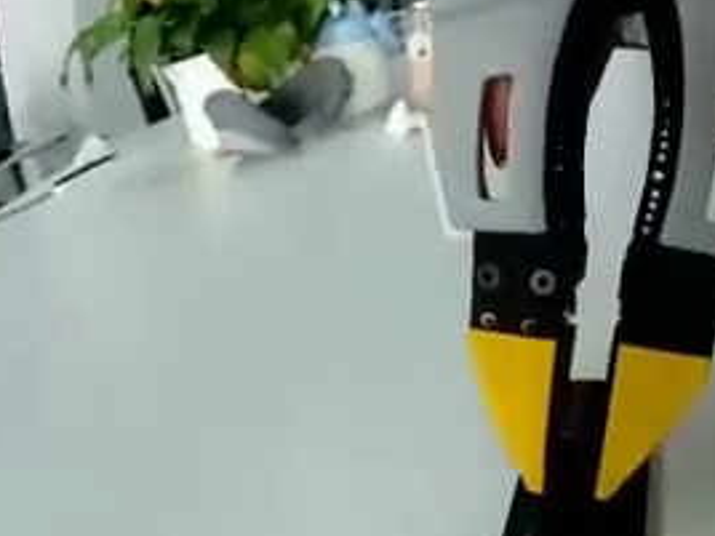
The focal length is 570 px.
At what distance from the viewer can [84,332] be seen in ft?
1.093

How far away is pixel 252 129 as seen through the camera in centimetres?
56.4

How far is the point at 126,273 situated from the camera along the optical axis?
0.401m

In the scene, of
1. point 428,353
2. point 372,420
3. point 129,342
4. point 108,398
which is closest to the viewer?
point 372,420

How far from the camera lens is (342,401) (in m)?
0.215

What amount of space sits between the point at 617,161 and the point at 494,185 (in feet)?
1.183

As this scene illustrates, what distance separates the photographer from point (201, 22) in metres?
0.580

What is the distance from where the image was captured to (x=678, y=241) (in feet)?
0.335

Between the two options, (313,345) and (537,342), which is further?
(313,345)

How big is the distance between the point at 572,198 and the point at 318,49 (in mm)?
620

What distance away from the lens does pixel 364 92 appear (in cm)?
68.8

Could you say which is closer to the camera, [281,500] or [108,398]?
[281,500]

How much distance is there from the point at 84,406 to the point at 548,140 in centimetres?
24.8

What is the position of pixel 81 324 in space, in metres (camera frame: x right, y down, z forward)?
(-0.188, 0.025, 0.346)

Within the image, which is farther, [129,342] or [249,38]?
[249,38]

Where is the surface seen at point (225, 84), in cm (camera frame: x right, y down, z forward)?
(-17.1, -22.3, 65.1)

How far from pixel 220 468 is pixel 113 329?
0.542 ft

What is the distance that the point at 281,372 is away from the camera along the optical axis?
242mm

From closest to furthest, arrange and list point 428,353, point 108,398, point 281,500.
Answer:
point 281,500
point 428,353
point 108,398

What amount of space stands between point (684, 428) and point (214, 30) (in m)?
0.617

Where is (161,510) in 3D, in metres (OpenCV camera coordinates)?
(-0.077, 0.080, 0.184)

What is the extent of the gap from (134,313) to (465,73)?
28.1 centimetres

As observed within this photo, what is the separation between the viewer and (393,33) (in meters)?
0.706
